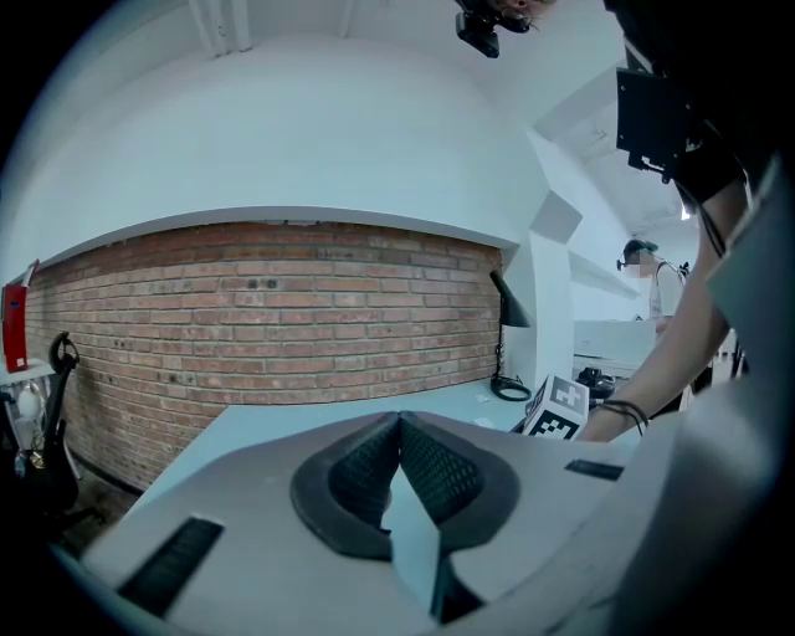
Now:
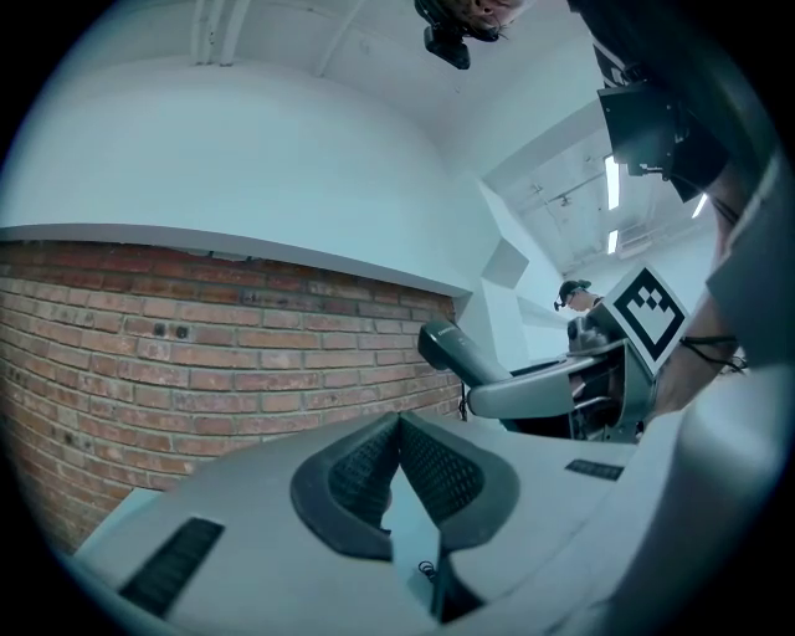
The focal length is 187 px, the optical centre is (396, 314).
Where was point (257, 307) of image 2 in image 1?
[329, 260]
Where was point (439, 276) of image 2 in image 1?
[484, 228]
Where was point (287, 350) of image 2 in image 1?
[354, 293]
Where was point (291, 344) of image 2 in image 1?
[357, 288]
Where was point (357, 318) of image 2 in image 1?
[409, 267]
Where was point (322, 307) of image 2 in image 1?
[380, 258]
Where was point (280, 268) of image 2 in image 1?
[344, 228]
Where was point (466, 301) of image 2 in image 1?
[513, 253]
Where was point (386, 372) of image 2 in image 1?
[433, 312]
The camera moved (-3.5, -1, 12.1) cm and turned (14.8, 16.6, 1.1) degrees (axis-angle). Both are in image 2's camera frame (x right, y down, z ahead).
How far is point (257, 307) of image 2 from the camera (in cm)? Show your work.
Same point in image 1: (329, 260)
Lens distortion: too large to triangulate
Depth ≈ 46.7 cm
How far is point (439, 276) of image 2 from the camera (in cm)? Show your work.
Same point in image 1: (484, 228)
Lens distortion: too large to triangulate
Depth ≈ 74.5 cm
